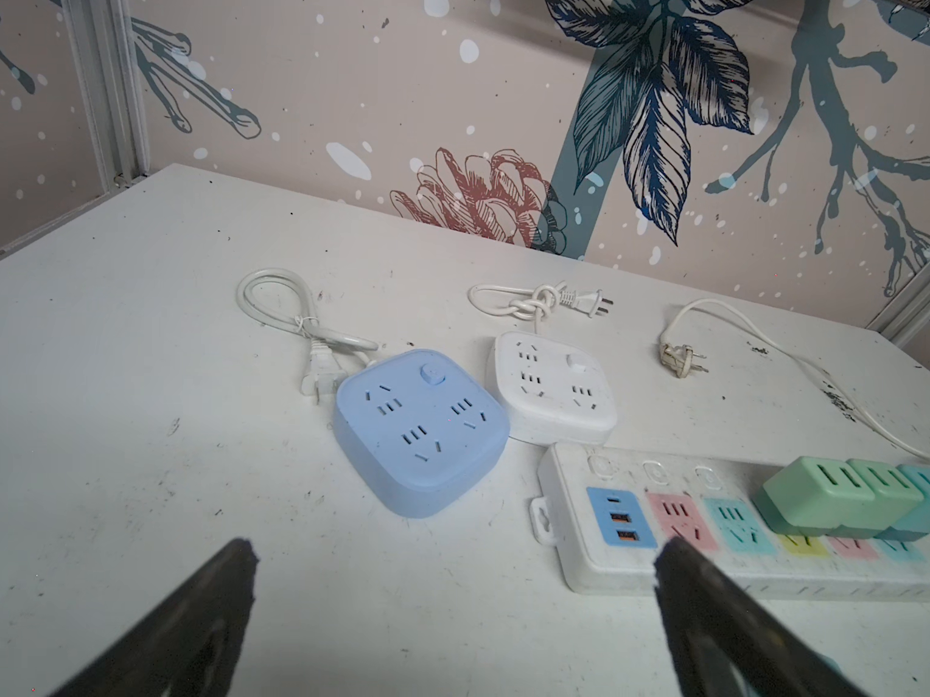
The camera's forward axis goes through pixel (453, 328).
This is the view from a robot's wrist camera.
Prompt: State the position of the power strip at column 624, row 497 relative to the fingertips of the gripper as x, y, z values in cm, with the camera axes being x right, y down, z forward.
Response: 10.5, 4.9, 15.7

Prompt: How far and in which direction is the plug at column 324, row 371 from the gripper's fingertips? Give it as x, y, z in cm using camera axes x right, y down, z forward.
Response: -9.1, -1.9, 19.8

